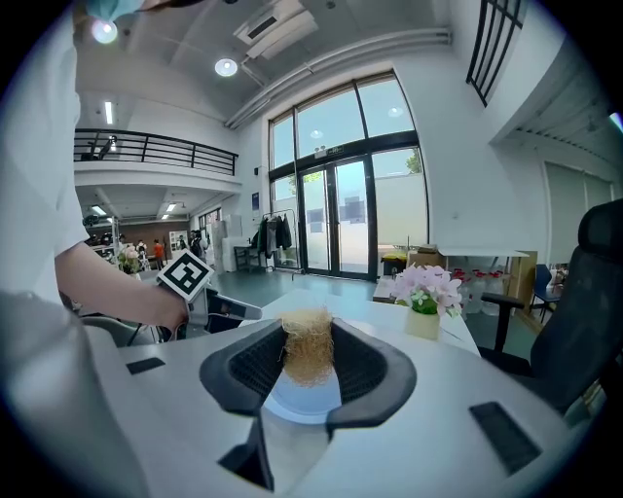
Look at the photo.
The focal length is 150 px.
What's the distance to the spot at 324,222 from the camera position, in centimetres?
Depth: 304.1 centimetres.
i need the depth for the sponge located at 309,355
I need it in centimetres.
Its depth is about 9.0 centimetres.
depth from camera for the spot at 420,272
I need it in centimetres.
I'd estimate 31.3 centimetres.
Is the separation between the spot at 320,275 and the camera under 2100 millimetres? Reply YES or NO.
NO
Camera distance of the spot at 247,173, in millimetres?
Estimated at 3745 millimetres.
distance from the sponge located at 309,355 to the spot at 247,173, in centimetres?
Roughly 457.7 centimetres.
